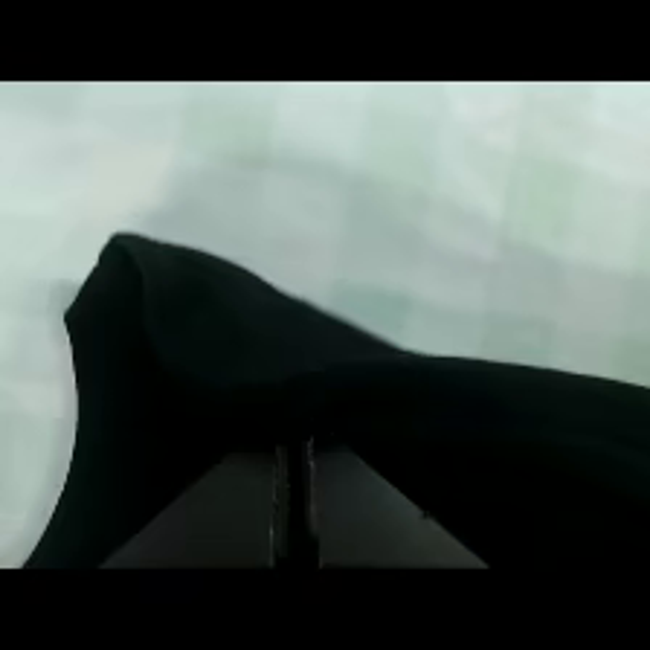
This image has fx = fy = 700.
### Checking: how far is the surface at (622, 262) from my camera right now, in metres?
Around 0.338 m.

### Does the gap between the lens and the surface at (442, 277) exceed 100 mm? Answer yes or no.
yes

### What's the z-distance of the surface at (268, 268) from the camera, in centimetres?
Roughly 29.1 cm.

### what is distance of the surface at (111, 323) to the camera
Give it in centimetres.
Depth: 26.5 cm.

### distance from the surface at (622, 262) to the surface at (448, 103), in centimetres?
Roughly 11.6 cm.

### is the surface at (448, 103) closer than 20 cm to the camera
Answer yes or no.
no

